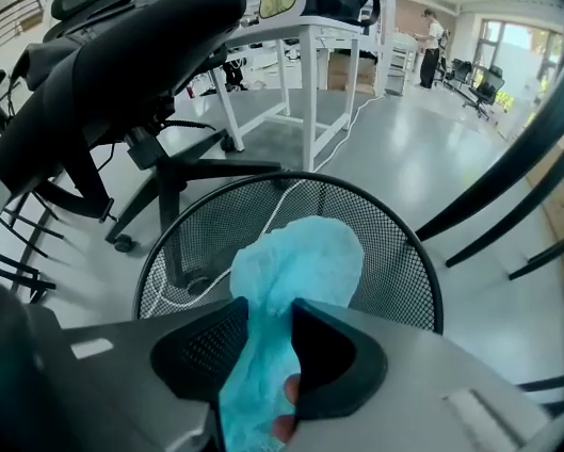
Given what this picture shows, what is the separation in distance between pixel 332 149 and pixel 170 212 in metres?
0.588

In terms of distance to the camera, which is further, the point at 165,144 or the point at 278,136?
the point at 165,144

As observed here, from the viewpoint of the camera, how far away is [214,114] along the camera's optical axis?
3.133 ft

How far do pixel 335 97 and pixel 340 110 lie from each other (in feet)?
0.791

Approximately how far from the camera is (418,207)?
0.411m

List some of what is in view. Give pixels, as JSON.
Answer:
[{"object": "mesh wall", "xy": [408, 272]}, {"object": "wad", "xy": [297, 265]}]

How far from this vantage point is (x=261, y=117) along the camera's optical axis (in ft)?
2.155

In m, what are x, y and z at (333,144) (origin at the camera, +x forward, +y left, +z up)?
(0.594, -0.209, 0.327)

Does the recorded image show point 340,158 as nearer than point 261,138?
Yes

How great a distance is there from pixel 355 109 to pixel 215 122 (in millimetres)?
857

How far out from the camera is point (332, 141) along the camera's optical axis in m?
0.609

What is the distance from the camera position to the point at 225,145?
646 millimetres

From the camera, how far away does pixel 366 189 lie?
464 millimetres

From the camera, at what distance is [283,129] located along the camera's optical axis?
0.721 metres

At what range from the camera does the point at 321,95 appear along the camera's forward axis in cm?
93.5

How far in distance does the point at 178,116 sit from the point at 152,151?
129.9cm

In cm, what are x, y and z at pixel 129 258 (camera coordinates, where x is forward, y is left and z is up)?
(44.2, 55.1, -12.4)

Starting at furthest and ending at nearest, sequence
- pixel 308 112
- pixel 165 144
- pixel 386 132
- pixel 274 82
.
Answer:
1. pixel 274 82
2. pixel 165 144
3. pixel 386 132
4. pixel 308 112
